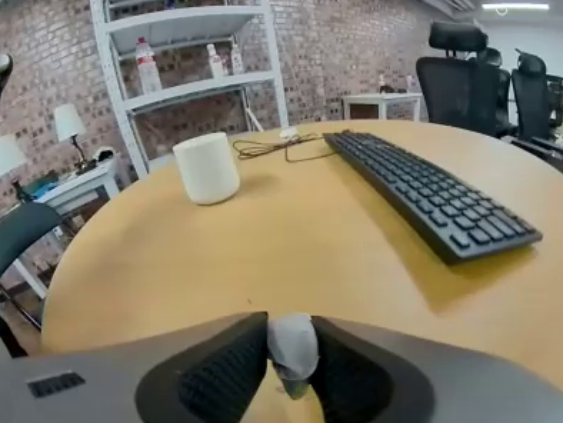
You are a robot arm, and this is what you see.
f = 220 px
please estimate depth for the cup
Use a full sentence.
From the lens, the cup is about 11.1 inches away.
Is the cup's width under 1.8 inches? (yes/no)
no
